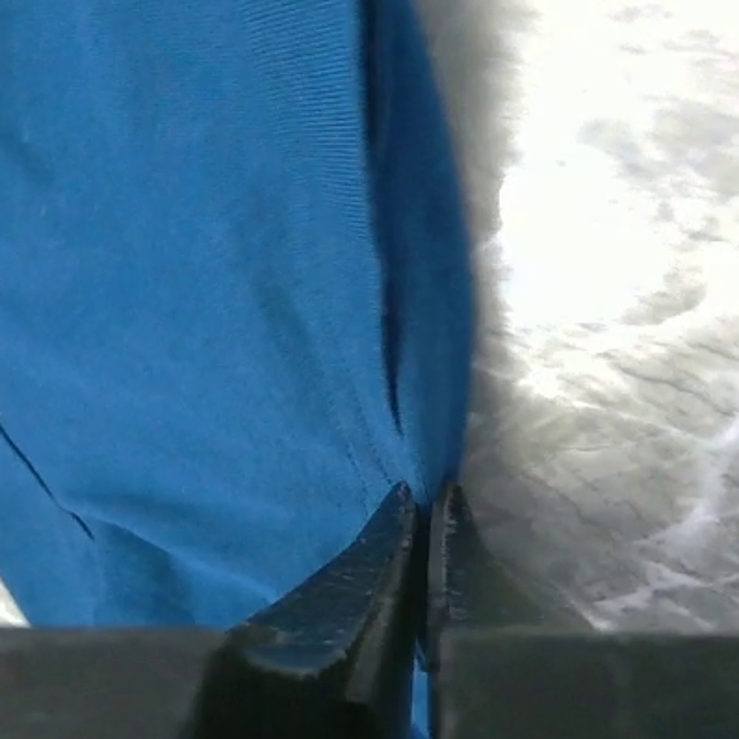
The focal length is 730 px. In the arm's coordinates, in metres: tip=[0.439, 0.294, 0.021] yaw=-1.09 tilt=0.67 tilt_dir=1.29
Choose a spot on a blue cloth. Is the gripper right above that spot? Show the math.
Blue cloth: at (156, 268)
Spot straight below the gripper: (434, 494)
Gap right in the picture: about -0.070 m
Gap up in the picture: about 0.039 m
Picture right, in the arm's axes = (cos(yaw), sin(yaw)) = (cos(-1.09), sin(-1.09)) = (0.462, -0.887)
Picture up, in the arm's axes = (-sin(yaw), cos(yaw)) = (0.887, 0.462)
Move = gap right * picture right + gap up * picture up = -0.070 * (0.462, -0.887) + 0.039 * (0.887, 0.462) = (0.002, 0.080) m
New position = tip + move = (0.439, 0.294) + (0.002, 0.080) = (0.441, 0.374) m
Distance to move = sqrt(0.002^2 + 0.080^2) = 0.080 m
Lined up (within 0.02 m)? 0.080 >= 0.02, so no
